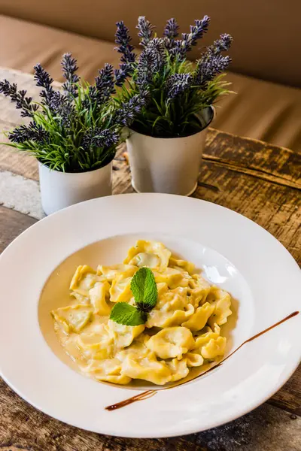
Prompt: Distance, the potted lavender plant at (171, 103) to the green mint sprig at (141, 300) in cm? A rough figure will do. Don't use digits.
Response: Twenty-three centimetres

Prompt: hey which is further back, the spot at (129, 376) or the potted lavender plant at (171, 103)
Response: The potted lavender plant at (171, 103)

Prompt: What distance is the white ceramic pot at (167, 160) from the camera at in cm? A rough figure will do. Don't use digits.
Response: Eighty-nine centimetres

